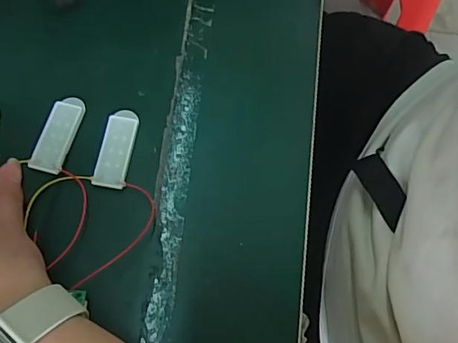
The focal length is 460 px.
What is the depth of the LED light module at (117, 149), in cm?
31.0
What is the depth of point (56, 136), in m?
0.309
